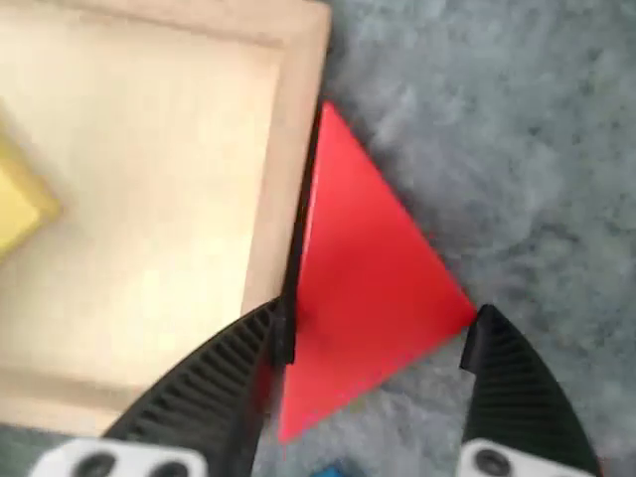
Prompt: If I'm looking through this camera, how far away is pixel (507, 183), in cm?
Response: Roughly 11.6cm from the viewpoint.

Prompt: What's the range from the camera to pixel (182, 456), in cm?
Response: I'd say 7.1cm.

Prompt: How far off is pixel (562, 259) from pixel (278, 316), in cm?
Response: The distance is about 7.7cm.

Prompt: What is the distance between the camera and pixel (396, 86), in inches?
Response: Pixel (396, 86) sits about 4.4in away.

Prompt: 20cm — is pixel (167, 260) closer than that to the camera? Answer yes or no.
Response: yes

